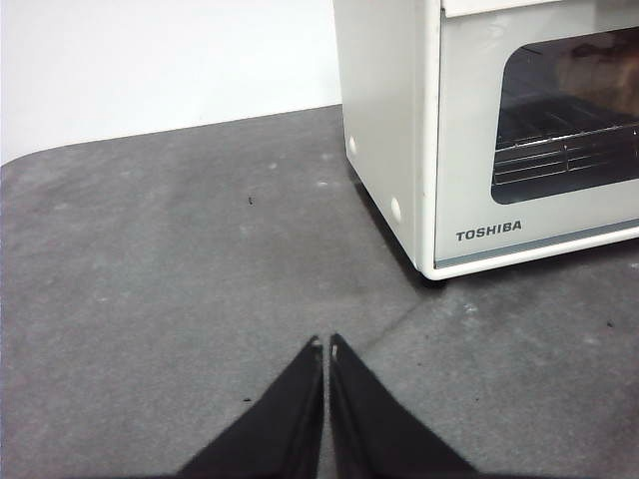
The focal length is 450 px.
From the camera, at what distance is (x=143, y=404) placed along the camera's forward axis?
25.8 cm

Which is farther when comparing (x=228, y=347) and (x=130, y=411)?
(x=228, y=347)

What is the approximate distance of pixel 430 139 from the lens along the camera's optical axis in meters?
0.233

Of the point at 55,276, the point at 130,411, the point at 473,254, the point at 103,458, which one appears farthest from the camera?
the point at 55,276

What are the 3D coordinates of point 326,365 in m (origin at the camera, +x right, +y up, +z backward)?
(0.000, -0.027, -0.099)

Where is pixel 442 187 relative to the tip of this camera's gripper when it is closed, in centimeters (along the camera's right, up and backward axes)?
(6.4, 5.6, -11.7)

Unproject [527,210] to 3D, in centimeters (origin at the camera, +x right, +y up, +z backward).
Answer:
(12.0, 1.8, -27.1)

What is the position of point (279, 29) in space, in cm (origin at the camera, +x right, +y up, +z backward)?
(-6.6, 29.2, -62.9)

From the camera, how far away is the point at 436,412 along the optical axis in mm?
234

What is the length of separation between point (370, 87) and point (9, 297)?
0.323m

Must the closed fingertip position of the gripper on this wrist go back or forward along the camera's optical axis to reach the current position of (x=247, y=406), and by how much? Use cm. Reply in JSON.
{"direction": "forward", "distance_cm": 11.7}

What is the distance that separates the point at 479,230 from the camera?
0.272 m

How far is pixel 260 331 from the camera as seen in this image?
0.297 m

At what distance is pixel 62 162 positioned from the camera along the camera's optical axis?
61.2 cm

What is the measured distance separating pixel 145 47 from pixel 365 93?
428mm

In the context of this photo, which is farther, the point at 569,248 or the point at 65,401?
the point at 569,248

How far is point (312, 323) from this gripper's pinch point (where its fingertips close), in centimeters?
16.9

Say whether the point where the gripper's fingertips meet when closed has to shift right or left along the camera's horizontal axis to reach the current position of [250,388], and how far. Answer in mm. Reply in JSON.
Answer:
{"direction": "left", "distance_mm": 44}

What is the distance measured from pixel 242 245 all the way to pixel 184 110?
1.208ft

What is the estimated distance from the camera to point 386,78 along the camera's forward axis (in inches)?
10.54

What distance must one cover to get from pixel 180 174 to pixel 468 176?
15.07 inches

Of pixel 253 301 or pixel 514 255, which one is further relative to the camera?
pixel 253 301

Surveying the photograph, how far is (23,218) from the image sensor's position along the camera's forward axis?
480mm

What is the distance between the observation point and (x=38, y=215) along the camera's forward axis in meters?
0.483

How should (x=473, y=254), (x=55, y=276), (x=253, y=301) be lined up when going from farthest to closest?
(x=55, y=276) > (x=253, y=301) > (x=473, y=254)

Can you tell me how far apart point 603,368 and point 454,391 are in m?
0.082

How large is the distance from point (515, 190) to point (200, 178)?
0.365 m
